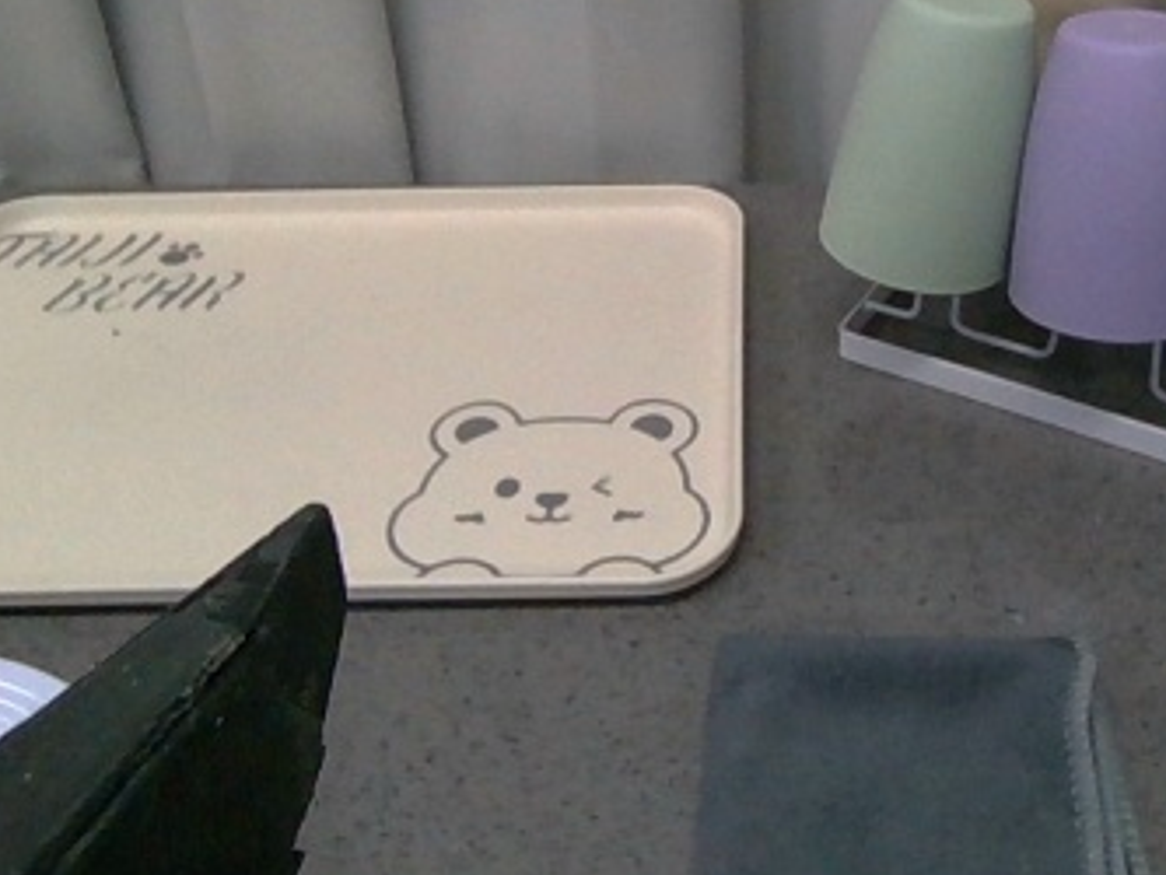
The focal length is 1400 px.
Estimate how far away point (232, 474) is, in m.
0.536
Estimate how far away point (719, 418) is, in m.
0.559
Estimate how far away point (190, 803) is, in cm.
7.7
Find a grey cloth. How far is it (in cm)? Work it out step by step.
Location: (919, 841)
Endpoints: (698, 845), (1139, 845)
Size in pixels = 1139 - 698 = 441 px
Physical size ≈ 12.2 cm
Depth = focal length · physical size / size in pixels = 1400 · 12.2 / 441 = 38.7 cm
